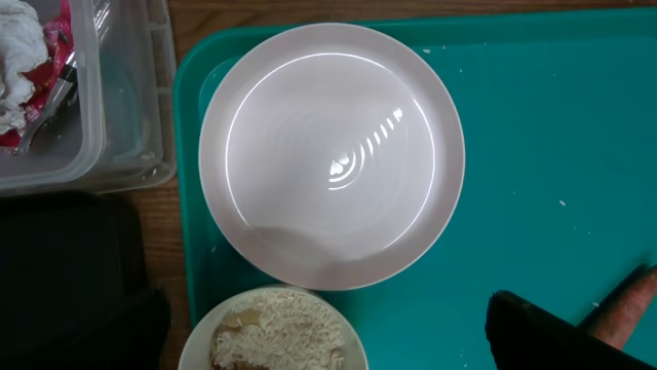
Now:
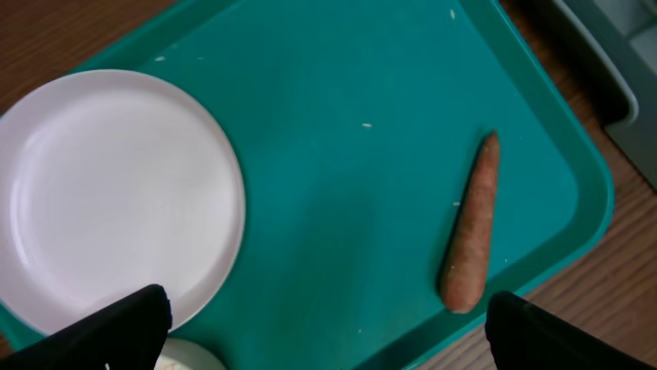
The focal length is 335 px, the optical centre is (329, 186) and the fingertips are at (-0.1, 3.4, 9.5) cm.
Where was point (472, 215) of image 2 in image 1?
[616, 323]
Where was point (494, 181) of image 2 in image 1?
[646, 305]
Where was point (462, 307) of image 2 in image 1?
out of view
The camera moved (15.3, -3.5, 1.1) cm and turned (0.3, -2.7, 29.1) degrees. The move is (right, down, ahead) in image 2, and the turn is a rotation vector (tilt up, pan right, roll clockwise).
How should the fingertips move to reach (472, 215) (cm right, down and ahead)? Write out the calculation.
Match in image 1: (616, 323)
Lens distortion: small
Corrected for the turn = (616, 323) rotated by (-0.3, 2.7, -29.1) degrees = (677, 163)
Disparity in x = 677 − 472 = 205 px
Pixels from centre = 677 − 329 = 348 px
Depth = (focal length × move right − pixels from centre × move ahead) / disparity = (335 × 15.3 − 348 × 1.1) / 205 = (5125.5 − 382.8) / 205 = 4742.7 / 205 = 23.1 cm
Right of the camera = (x − centre x) × depth / focal length = (472 − 329) × 23.1 / 335 = 9.9 cm
Down from the camera = (y − centre y) × depth / focal length = (215 − 186) × 23.1 / 335 = 2.0 cm
From the fingertips = (right, down, depth) − fingertips = (9.9, 2.0, 23.1) − (-0.1, 3.4, 9.5) = (10.0, -1.4, 13.6) cm
Between the fingers? no
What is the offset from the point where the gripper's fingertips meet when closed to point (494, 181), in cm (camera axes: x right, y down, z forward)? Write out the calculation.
Match in image 1: (646, 305)
Lens distortion: small
Corrected for the turn = (646, 305) rotated by (-0.3, 2.7, -29.1) degrees = (697, 131)
Disparity in x = 697 − 494 = 203 px
Pixels from centre = 697 − 329 = 368 px
Depth = (focal length × move right − pixels from centre × move ahead) / disparity = (335 × 15.3 − 368 × 1.1) / 203 = (5125.5 − 404.8) / 203 = 4720.7 / 203 = 23.3 cm
Right of the camera = (x − centre x) × depth / focal length = (494 − 329) × 23.3 / 335 = 11.5 cm
Down from the camera = (y − centre y) × depth / focal length = (181 − 186) × 23.3 / 335 = -0.3 cm
From the fingertips = (right, down, depth) − fingertips = (11.5, -0.3, 23.3) − (-0.1, 3.4, 9.5) = (11.6, -3.7, 13.8) cm
Between the fingers? no
